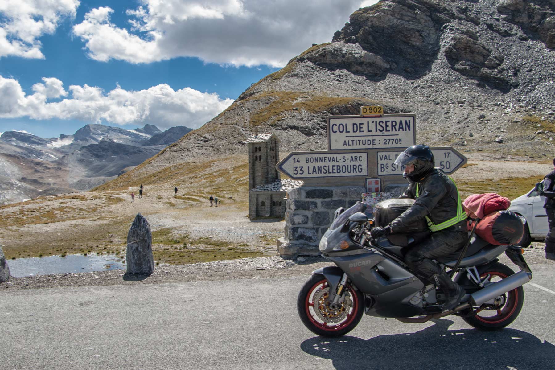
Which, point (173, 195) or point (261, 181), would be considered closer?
point (261, 181)

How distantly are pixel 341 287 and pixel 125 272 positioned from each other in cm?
527

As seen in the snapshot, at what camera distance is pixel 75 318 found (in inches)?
212

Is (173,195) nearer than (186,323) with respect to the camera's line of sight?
No

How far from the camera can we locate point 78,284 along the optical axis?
7.22m

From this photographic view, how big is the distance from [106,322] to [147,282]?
6.83 feet

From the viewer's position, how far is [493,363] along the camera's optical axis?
3928mm

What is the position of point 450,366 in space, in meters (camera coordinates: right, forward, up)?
(1.61, 3.89, -1.69)

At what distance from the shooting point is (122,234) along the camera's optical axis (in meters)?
39.9

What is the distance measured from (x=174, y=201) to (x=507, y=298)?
6576cm

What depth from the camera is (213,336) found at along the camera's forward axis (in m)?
4.68

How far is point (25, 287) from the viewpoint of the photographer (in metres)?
7.14

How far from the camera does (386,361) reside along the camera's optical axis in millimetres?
4008

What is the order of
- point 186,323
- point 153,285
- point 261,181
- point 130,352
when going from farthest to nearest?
point 261,181 → point 153,285 → point 186,323 → point 130,352

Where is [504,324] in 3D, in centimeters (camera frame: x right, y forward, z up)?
(253, 467, -156)

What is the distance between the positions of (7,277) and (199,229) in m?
29.8

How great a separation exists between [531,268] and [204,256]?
17.5 meters

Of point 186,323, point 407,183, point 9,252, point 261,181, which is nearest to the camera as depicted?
point 186,323

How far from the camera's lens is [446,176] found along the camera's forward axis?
4.61 metres

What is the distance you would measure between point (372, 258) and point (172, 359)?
2.27 meters

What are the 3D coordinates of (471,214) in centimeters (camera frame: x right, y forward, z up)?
(227, 489, -34)

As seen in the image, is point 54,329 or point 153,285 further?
point 153,285

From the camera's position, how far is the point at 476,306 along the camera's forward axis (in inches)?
185
